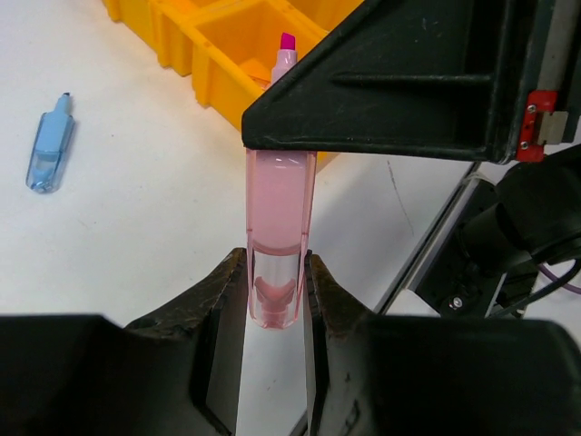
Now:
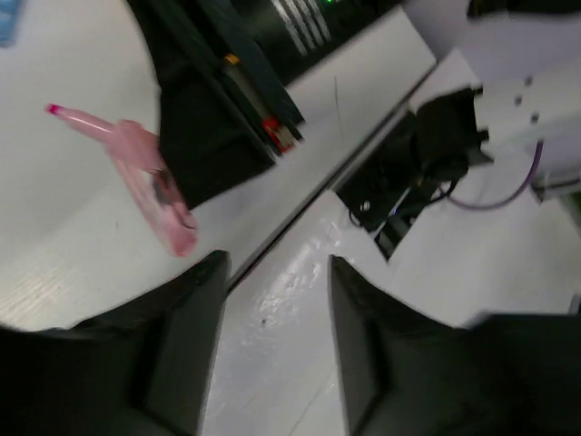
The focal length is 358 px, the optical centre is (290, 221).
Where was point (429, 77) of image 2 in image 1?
hidden
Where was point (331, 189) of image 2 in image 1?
[408, 287]
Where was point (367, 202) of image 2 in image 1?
[457, 298]
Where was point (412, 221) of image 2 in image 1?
[521, 312]
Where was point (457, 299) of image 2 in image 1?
out of view
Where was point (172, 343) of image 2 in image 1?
on the gripper
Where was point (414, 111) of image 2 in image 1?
[491, 179]
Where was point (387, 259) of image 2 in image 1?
hidden
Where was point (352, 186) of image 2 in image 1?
[433, 281]
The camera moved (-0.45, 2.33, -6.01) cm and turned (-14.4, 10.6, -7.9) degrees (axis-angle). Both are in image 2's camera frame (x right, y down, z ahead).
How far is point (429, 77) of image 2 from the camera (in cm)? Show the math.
In image 1: hidden, so can't triangulate
Estimated depth ~ 56.6 cm
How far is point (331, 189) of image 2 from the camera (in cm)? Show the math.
In image 1: (408, 287)
Lens distortion: small
Corrected for the turn = (408, 287) rotated by (14.4, -10.6, 7.9) degrees = (333, 206)
Disparity in y = 206 - 189 = 17 px
Pixels from centre = 206 - 221 = -15 px
Depth = (focal length * move down - pixels from centre * move ahead) / disparity = (358 * 2.33 - (-15) * (-6.01)) / 17 = (834.14 - 90.15) / 17 = 743.99 / 17 = 43.8 cm
